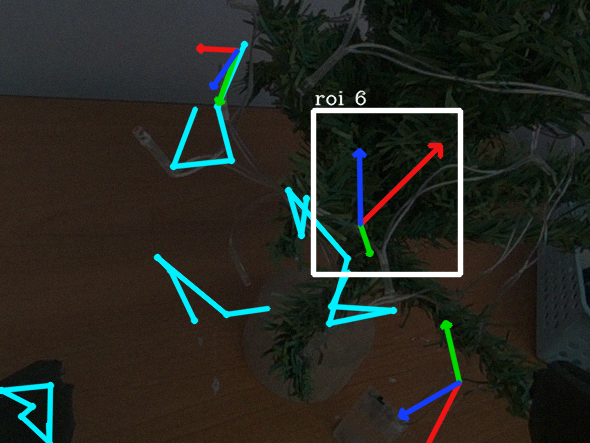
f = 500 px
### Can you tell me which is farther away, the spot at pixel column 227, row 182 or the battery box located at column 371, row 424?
The spot at pixel column 227, row 182.

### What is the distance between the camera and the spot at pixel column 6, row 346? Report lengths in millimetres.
332 mm.

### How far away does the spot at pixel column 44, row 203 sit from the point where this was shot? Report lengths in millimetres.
433 mm.

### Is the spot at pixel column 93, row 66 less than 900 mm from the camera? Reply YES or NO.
YES.

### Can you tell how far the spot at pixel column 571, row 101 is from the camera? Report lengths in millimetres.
205 mm.

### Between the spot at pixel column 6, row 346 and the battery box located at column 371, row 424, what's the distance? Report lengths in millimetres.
249 mm.

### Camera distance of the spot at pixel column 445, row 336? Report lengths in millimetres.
264 mm.

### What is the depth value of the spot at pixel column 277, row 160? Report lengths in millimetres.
600 mm.

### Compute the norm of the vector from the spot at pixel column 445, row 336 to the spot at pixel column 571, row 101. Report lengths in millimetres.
131 mm.

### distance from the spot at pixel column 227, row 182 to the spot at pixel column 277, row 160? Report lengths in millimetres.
86 mm.

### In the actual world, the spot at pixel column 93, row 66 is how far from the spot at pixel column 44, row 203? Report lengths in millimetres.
219 mm.

